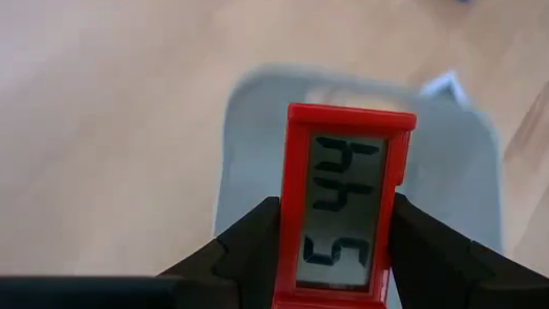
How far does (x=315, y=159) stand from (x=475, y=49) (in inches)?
10.43

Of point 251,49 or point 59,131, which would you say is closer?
point 59,131

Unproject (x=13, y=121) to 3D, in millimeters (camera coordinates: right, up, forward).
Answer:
(-150, 19, 203)

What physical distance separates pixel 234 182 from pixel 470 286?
17.5cm

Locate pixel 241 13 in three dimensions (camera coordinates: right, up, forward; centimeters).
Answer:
(-2.3, 10.1, 24.1)

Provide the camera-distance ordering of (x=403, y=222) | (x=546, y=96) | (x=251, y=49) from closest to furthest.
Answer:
1. (x=403, y=222)
2. (x=251, y=49)
3. (x=546, y=96)

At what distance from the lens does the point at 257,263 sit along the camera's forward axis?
7.1cm

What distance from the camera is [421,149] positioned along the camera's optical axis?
25.0 centimetres

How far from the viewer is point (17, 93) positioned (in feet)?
0.676

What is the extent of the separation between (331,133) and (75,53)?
19.7 cm

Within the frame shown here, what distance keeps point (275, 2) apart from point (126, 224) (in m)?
0.182

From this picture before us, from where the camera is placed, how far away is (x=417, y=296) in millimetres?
77

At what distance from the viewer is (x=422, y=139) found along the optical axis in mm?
252

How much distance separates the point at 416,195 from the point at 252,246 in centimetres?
20.3

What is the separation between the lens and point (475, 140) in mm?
260

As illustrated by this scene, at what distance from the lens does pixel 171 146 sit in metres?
0.217

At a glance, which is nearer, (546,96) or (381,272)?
(381,272)

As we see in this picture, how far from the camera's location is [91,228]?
7.91 inches

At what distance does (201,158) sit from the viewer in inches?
8.62

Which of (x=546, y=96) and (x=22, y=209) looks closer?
(x=22, y=209)

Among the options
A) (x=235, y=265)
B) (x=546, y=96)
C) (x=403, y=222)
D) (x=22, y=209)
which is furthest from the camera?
(x=546, y=96)

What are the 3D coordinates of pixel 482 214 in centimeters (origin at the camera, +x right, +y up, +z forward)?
(16.3, -4.7, 25.0)
